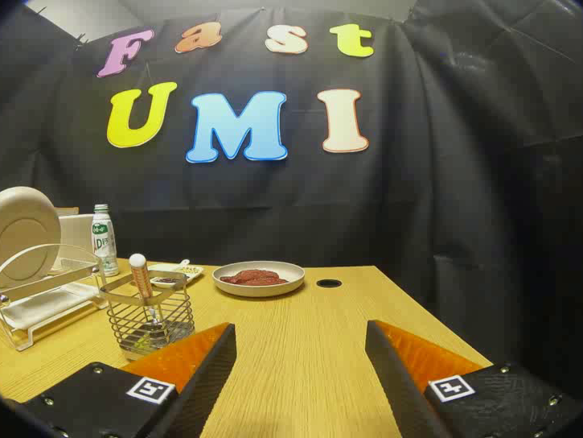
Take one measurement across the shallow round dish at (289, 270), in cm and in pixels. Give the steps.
Real span: about 19.4 cm
Opposite edges: (213, 278), (303, 278)
Apparent span = 303 - 213 = 90 px
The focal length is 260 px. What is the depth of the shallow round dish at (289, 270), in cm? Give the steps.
Distance from the camera = focal length * real span / apparent span = 260 * 19.4 / 90 = 56.0 cm
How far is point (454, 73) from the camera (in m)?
0.654
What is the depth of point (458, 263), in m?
0.683
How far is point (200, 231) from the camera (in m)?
0.816
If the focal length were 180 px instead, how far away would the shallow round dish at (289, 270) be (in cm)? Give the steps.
Distance from the camera = focal length * real span / apparent span = 180 * 19.4 / 90 = 38.8 cm
